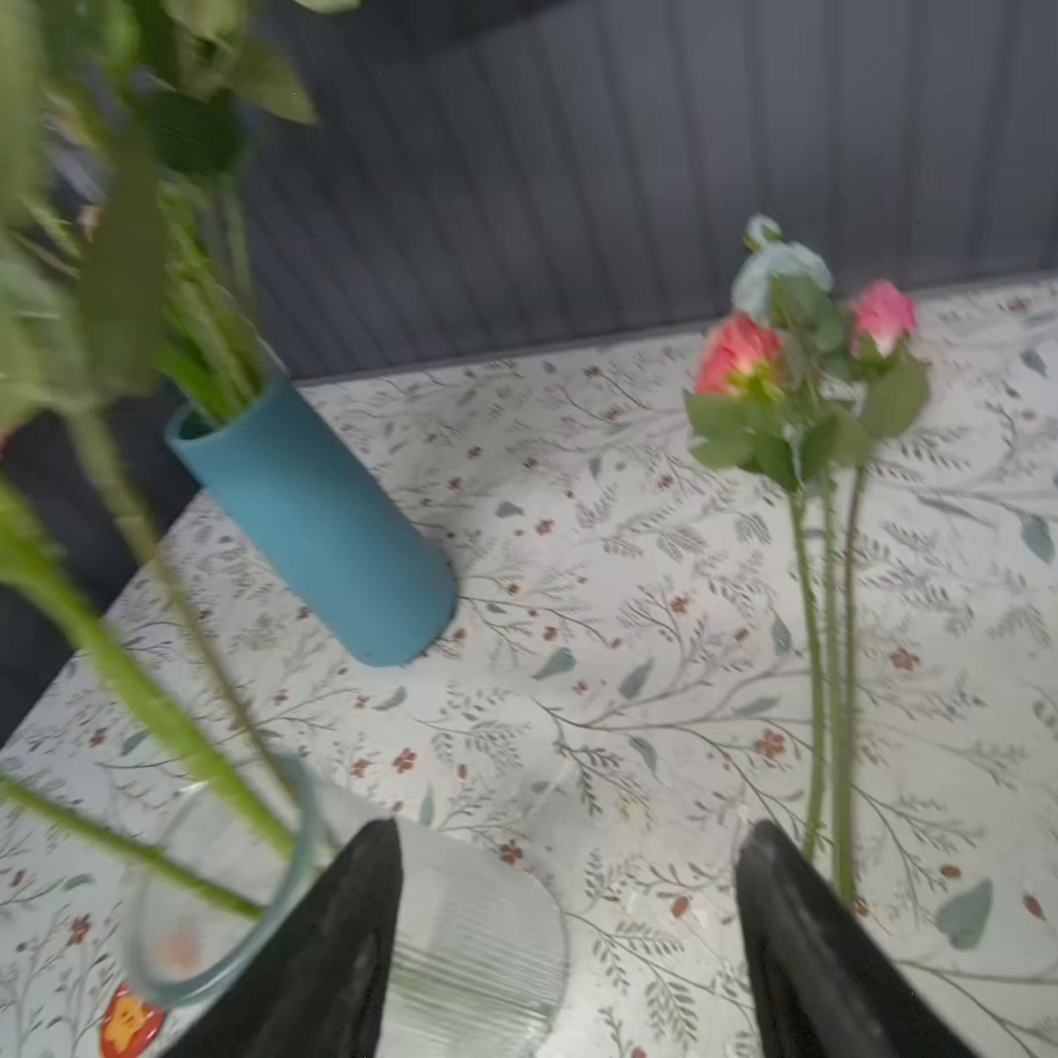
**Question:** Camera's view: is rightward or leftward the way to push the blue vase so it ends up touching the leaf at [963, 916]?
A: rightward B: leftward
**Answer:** A: rightward

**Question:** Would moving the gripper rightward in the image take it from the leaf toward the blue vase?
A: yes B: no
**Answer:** B: no

